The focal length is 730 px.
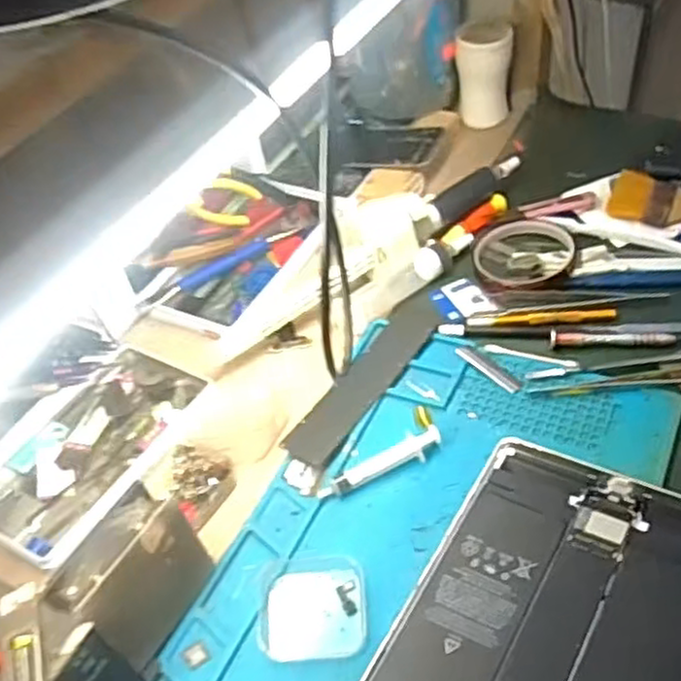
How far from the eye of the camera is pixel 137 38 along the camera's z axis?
0.311m

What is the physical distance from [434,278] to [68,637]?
39.0cm

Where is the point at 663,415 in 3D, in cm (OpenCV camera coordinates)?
(22.6, 5.2, 48.4)

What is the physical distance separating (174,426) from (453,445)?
204 millimetres

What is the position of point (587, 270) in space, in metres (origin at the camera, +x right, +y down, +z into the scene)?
(0.202, -0.054, 0.592)

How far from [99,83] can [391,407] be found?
290mm

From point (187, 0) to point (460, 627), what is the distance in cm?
33.3

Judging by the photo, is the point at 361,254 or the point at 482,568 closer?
the point at 482,568

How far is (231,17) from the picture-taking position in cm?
35.4

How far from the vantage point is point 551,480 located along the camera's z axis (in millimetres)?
462

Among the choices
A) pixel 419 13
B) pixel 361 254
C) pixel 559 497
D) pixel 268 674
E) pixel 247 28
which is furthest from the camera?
pixel 419 13

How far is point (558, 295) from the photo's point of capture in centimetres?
58.3

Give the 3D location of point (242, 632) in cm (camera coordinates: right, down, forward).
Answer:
(-5.9, 17.6, 42.0)

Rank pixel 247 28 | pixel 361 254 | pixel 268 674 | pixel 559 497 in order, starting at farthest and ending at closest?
pixel 361 254 > pixel 559 497 > pixel 268 674 > pixel 247 28

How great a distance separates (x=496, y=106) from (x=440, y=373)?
0.353 metres

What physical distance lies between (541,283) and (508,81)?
28.7 cm

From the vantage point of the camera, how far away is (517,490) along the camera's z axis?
18.16 inches

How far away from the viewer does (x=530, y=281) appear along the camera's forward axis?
0.599m

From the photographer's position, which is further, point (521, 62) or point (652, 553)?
point (521, 62)

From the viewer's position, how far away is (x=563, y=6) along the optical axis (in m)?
0.683

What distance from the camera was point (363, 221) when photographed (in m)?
0.636

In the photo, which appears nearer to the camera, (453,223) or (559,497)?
(559,497)

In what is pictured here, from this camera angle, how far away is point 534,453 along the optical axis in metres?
0.478
